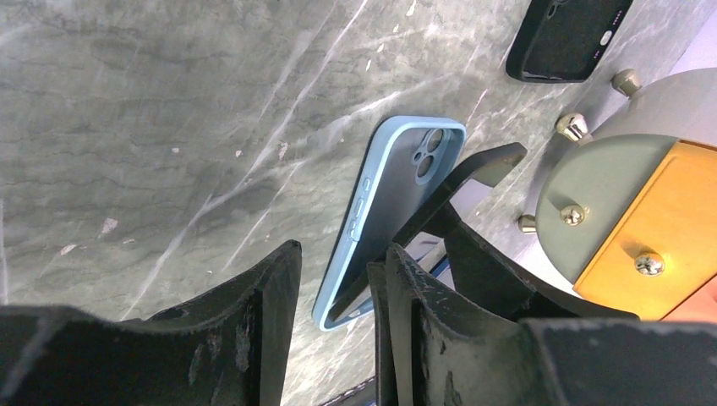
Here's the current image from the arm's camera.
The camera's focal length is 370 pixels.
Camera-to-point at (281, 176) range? Roughly 159 mm.
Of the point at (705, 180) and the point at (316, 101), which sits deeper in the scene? The point at (705, 180).
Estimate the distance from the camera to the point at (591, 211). Roughly 366 mm.
